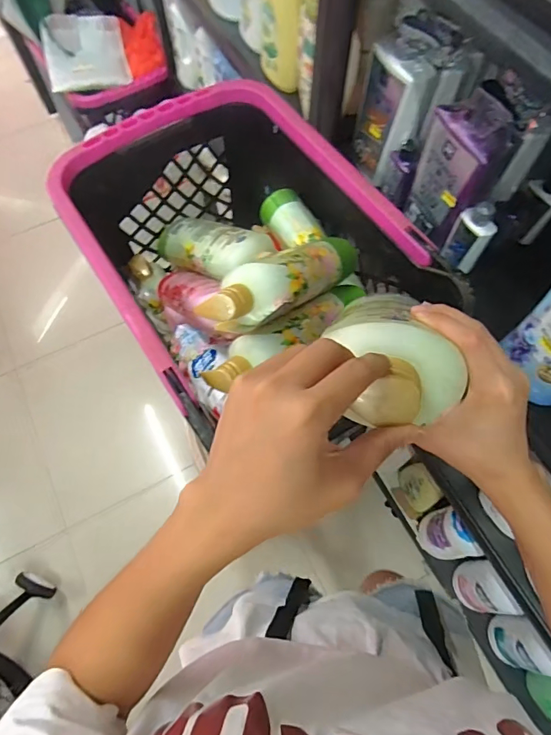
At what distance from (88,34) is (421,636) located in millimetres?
1816

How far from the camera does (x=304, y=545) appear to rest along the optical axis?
49.84 inches

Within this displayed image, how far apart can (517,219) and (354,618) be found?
0.54 meters

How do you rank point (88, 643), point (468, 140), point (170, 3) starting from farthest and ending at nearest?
1. point (170, 3)
2. point (468, 140)
3. point (88, 643)

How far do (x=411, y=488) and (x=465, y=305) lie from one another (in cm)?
75.5

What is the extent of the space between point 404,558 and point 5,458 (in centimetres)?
132.6

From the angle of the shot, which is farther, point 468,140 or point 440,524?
point 440,524

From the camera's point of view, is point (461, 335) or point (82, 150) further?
point (82, 150)

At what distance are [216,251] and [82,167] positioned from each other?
0.23m

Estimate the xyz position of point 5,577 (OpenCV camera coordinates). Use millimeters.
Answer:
(-800, 623, 1291)

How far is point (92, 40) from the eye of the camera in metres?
1.43

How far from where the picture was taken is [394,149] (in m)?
0.65

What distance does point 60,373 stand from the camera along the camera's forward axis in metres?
1.58

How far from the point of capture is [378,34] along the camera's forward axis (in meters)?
0.67

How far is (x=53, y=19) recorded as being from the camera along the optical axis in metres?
1.35

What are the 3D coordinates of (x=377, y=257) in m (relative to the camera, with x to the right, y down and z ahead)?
(0.151, -0.163, 0.670)

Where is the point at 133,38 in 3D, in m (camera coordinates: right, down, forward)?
(-0.472, -1.089, 1.476)

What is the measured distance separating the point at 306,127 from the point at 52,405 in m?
1.33

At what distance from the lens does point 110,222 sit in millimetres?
743

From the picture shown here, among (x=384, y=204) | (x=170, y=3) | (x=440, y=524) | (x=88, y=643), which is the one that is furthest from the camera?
(x=170, y=3)

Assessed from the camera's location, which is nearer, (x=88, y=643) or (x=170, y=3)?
(x=88, y=643)

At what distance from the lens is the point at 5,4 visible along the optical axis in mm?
1381

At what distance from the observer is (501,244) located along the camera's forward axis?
2.120 feet
